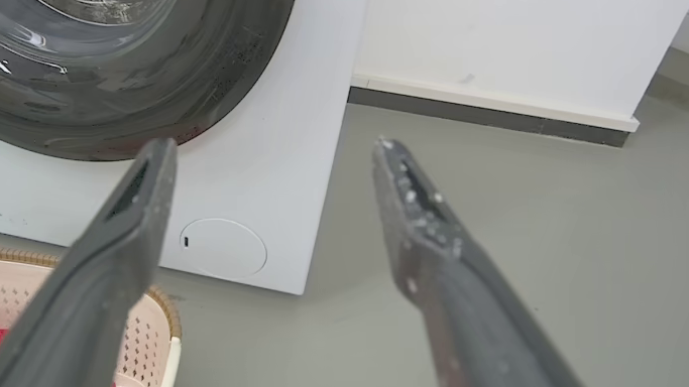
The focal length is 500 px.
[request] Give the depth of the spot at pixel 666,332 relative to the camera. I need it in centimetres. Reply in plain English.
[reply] Somewhere near 82 cm.
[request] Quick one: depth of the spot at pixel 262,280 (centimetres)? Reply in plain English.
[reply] Around 68 cm.
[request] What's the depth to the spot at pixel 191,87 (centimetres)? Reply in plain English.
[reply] The camera is 45 cm from the spot at pixel 191,87.
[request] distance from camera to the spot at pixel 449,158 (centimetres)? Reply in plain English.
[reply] Approximately 108 cm.
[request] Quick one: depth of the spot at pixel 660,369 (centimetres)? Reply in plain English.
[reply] Estimated at 76 cm.
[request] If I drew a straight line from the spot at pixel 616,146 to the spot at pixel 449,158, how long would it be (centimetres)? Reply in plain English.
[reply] Approximately 43 cm.
